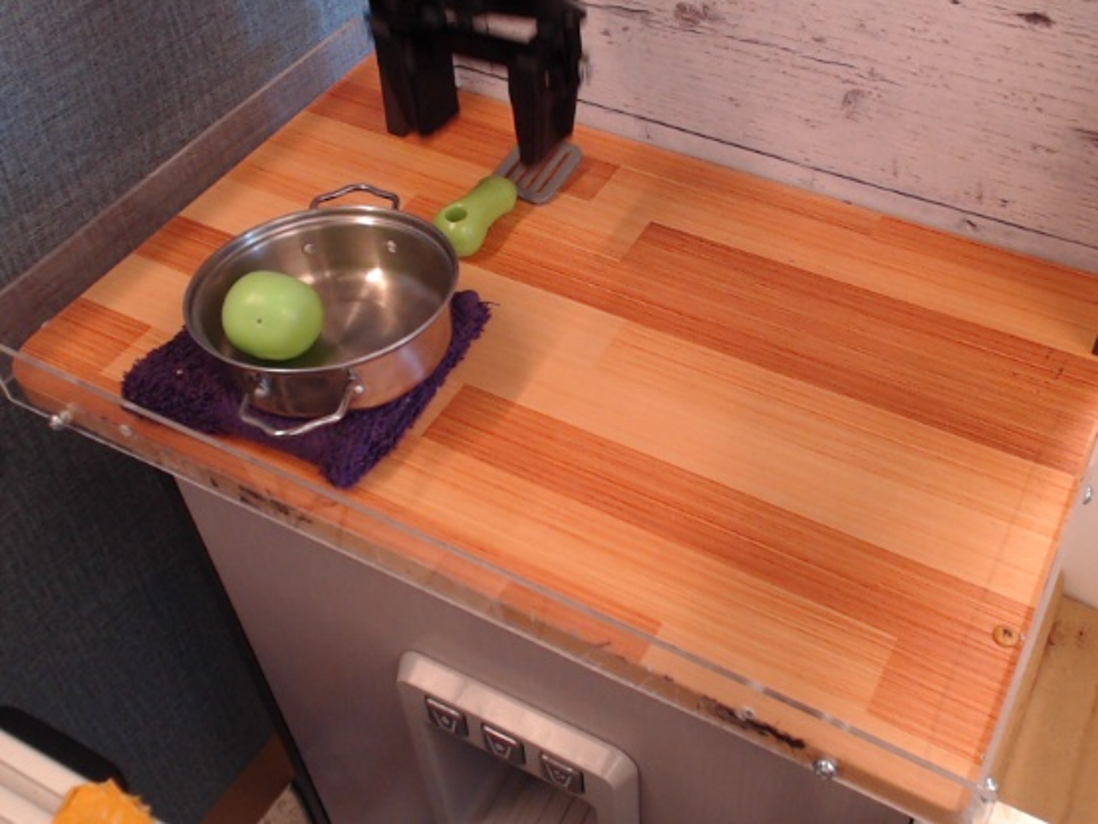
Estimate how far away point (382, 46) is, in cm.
47.5
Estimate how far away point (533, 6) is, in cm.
44.1
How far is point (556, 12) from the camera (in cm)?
43.7
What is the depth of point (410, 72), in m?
0.48
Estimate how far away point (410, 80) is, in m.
0.48
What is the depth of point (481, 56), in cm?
46.5
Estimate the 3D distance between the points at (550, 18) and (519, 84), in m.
0.03
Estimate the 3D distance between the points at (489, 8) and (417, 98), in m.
0.07
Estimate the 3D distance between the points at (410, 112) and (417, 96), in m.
0.007
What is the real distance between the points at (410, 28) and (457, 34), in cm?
2.2
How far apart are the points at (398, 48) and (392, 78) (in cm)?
1.7
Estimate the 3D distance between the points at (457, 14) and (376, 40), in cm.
4.7
